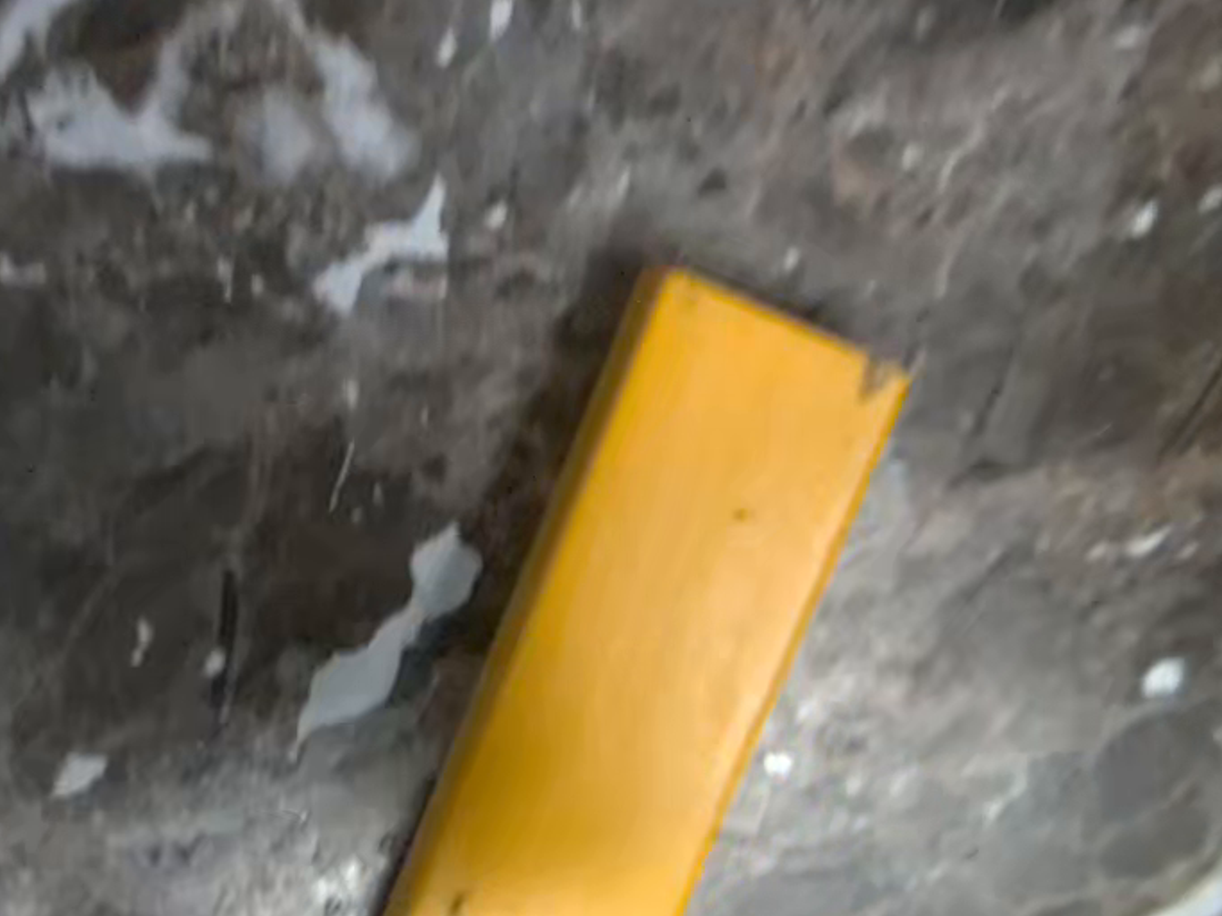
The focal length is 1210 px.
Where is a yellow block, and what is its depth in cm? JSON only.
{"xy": [738, 417], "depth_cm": 13.1}
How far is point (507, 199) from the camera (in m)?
0.14
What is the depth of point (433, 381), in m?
0.14
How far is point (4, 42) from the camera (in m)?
0.14
